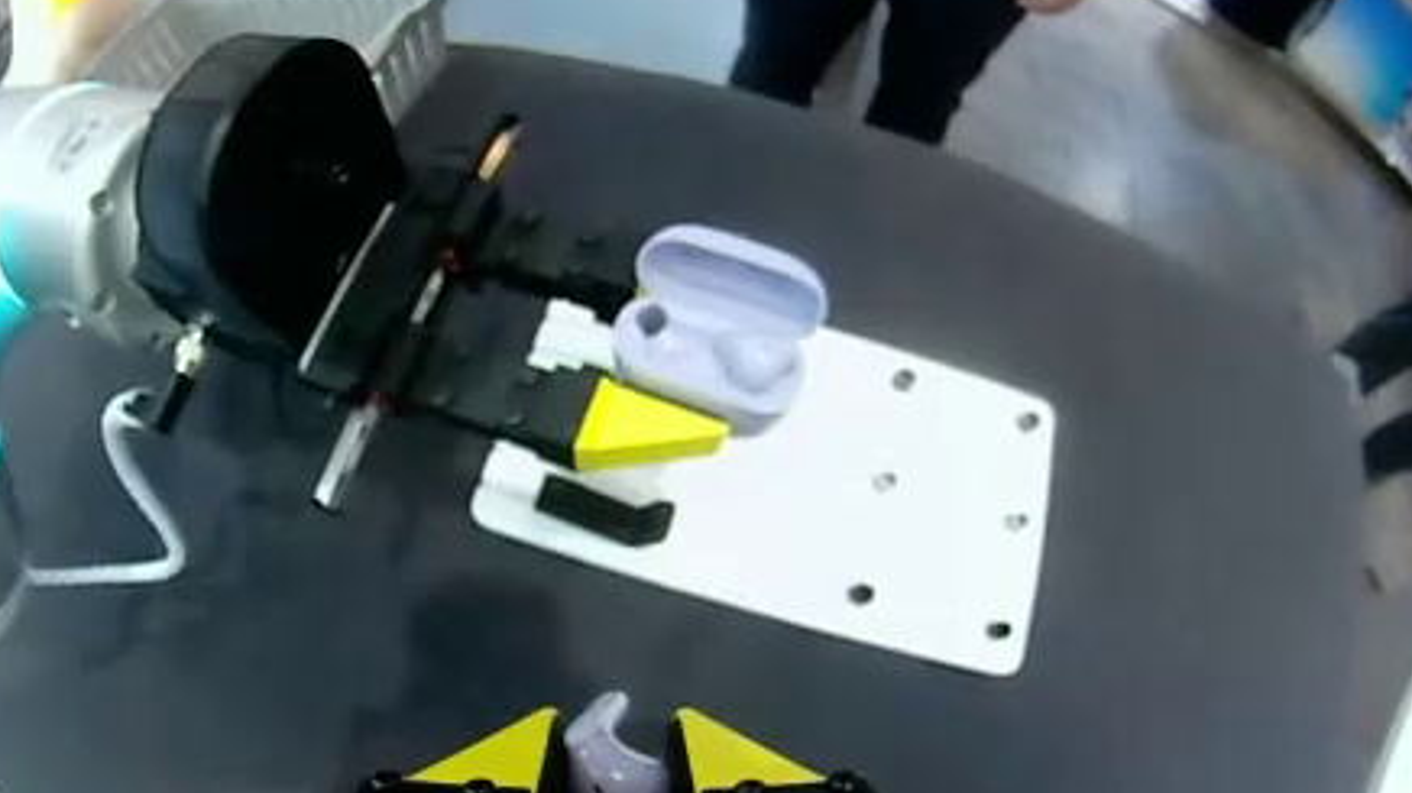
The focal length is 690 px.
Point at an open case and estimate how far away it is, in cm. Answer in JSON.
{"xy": [720, 315], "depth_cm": 17.1}
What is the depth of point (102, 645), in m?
0.320
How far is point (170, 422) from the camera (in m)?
0.176
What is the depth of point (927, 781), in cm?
30.3
